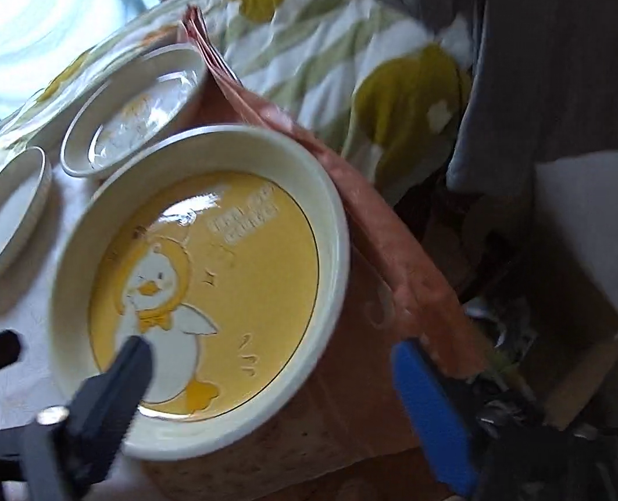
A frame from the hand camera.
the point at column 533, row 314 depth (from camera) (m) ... 0.75
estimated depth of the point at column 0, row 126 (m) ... 0.97
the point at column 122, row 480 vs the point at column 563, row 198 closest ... point at column 122, row 480
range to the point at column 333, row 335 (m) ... 0.18
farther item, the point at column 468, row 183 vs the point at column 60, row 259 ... point at column 468, row 183
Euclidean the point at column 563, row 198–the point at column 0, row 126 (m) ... 1.81
